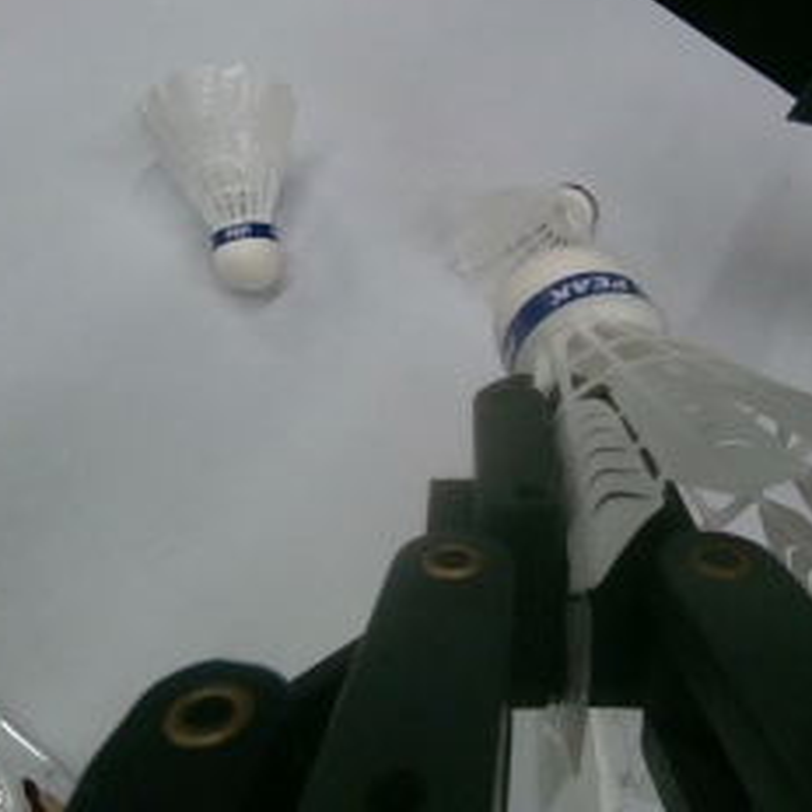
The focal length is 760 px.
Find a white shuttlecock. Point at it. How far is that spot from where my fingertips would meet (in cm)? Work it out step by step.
Where the fingertips would meet: at (534, 442), depth ≈ 11.4 cm
White shuttlecock: at (218, 110), depth ≈ 28.7 cm
Ahead = object depth - fingertip depth = 28.7 - 11.4 = 17.3 cm
Right of the fingertips ≈ -10.5 cm
Down from the fingertips ≈ -11.4 cm
Distance = √(ahead² + right² + down²) = √(17.3² + (-10.5)² + (-11.4)²) = 23.2 cm
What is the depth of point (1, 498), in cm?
24.5
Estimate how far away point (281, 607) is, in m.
0.256
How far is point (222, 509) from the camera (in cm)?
26.5
